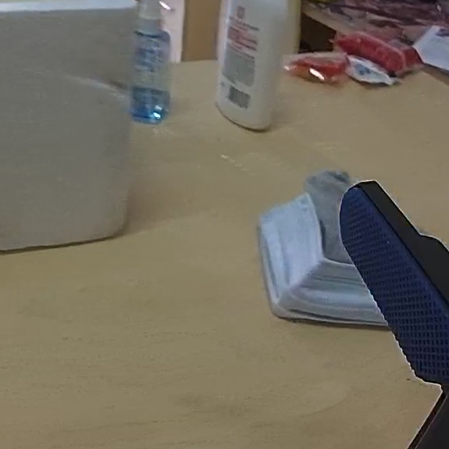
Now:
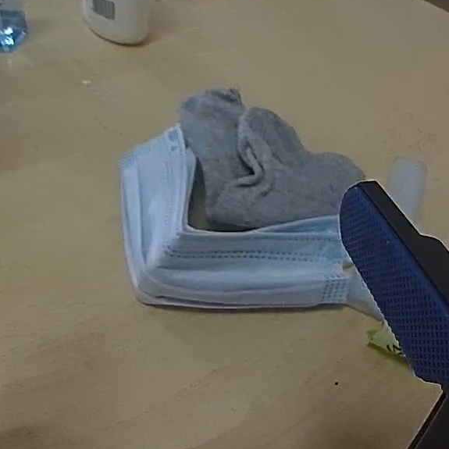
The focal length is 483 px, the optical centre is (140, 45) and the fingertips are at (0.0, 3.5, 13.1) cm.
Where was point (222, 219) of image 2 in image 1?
[337, 261]
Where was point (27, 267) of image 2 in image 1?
[192, 287]
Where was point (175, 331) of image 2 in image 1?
[299, 336]
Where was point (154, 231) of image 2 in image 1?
[293, 264]
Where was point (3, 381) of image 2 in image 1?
[175, 365]
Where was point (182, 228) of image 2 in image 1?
[322, 259]
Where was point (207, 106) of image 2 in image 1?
[325, 183]
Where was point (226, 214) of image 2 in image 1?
[343, 256]
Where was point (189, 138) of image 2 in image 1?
[315, 204]
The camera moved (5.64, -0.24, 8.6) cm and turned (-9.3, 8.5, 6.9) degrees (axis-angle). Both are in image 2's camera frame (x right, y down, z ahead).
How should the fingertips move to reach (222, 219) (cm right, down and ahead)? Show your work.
In image 1: (337, 261)
Lens distortion: too large to triangulate
Depth: about 21.0 cm
Right of the camera: about 3.8 cm
Down from the camera: about 8.0 cm
From the fingertips = (right, down, depth) - fingertips = (3.8, 8.0, 21.0) - (0.0, 3.5, 13.1) = (3.8, 4.5, 7.9) cm
If I closed now, would that point be between the fingertips? no
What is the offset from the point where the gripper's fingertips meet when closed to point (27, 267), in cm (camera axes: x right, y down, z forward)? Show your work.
In image 1: (192, 287)
Lens distortion: too large to triangulate
Depth: about 20.2 cm
Right of the camera: about -5.2 cm
Down from the camera: about 10.3 cm
From the fingertips = (right, down, depth) - fingertips = (-5.2, 10.3, 20.2) - (0.0, 3.5, 13.1) = (-5.2, 6.8, 7.1) cm
If I closed now, would that point be between the fingertips? no
